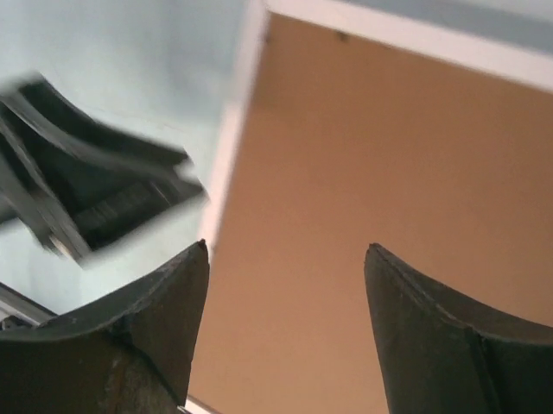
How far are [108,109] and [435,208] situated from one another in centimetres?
33.1

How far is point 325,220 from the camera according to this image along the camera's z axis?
0.309 m

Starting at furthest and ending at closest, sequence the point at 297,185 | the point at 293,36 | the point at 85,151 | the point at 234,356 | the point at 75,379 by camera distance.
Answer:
the point at 234,356, the point at 297,185, the point at 293,36, the point at 85,151, the point at 75,379

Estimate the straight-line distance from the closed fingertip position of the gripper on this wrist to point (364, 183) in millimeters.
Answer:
157

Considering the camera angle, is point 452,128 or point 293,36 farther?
point 293,36

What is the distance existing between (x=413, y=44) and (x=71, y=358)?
0.267 metres

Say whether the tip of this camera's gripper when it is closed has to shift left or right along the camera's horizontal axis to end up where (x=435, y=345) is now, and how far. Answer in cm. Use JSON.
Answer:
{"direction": "right", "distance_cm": 2.9}

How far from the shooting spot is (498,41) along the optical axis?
0.232 metres

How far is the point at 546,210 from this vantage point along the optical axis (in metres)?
0.243

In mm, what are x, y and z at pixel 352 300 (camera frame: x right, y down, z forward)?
(66, 81, 320)

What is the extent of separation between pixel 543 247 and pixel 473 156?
8.0 cm

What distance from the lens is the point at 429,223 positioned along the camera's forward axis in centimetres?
27.6

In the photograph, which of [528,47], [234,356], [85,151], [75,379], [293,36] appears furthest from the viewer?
[234,356]

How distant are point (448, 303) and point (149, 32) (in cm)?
35.7

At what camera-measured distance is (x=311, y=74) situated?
0.283 metres

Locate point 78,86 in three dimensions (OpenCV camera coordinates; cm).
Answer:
(-20.9, -12.7, 39.8)

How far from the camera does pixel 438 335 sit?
2.94 inches

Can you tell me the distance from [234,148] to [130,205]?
11.8 cm

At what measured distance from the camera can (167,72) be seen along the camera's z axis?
350 millimetres

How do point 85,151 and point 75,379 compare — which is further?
point 85,151

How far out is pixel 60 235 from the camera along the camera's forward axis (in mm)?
214

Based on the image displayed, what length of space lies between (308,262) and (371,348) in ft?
0.312

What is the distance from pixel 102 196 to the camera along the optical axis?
8.61 inches

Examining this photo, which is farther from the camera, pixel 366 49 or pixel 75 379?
pixel 366 49

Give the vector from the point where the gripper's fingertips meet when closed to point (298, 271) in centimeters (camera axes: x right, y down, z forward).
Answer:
(1.6, 4.1, 18.4)

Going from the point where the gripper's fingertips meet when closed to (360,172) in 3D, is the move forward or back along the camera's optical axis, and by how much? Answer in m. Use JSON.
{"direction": "forward", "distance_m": 0.138}

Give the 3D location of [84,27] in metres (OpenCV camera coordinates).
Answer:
(-0.192, -0.180, 0.375)
